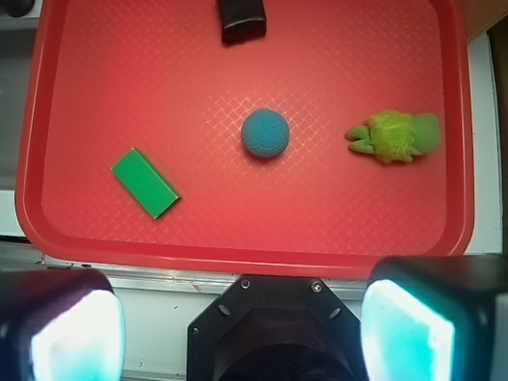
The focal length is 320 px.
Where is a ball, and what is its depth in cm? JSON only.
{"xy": [265, 134], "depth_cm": 26.3}
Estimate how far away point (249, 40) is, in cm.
30.4
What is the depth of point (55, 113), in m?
0.307
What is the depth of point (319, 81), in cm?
29.6
